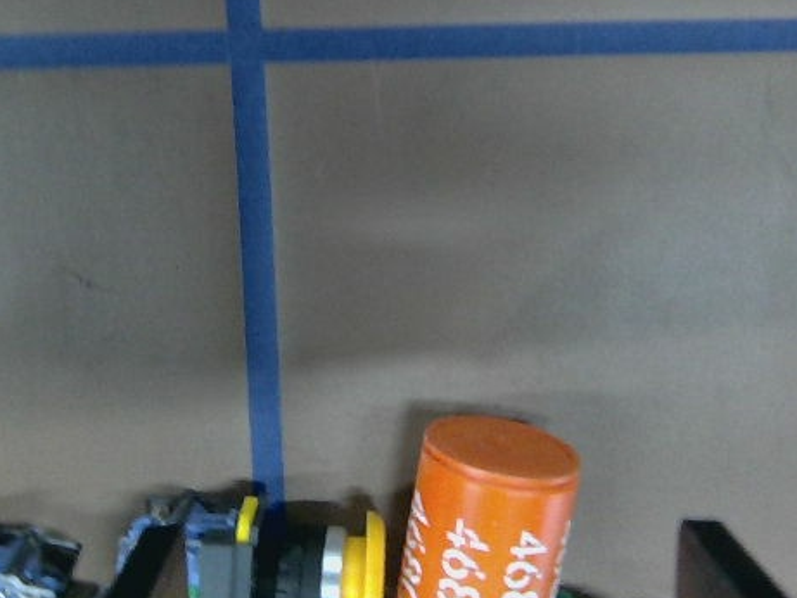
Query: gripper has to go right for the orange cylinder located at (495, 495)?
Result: Yes.
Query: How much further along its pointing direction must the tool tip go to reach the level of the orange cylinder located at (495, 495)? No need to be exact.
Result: 5 cm.
